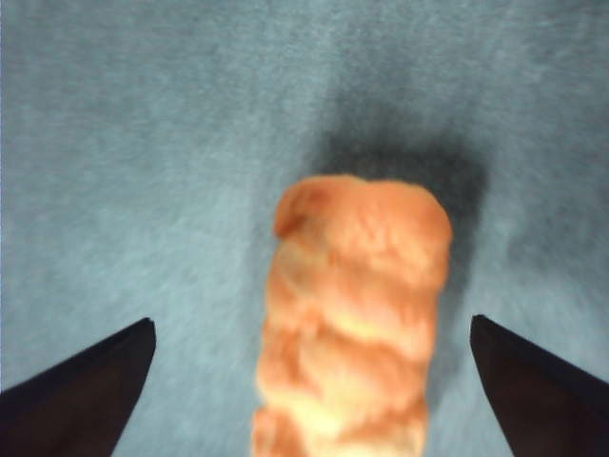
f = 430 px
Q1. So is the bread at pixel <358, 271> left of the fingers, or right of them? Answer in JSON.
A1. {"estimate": "right"}

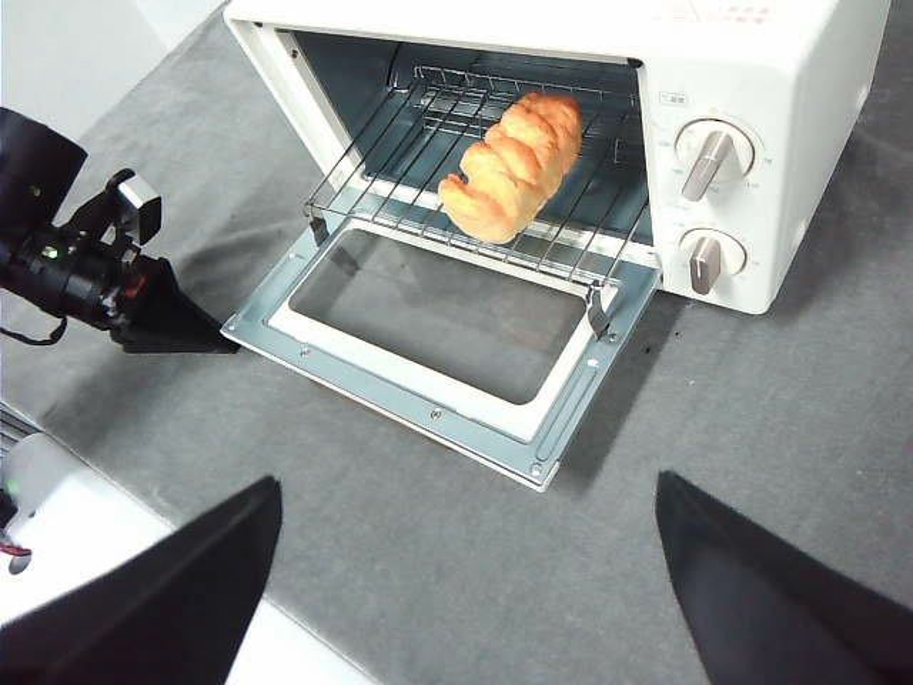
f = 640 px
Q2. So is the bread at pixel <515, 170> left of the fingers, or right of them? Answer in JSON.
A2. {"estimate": "right"}

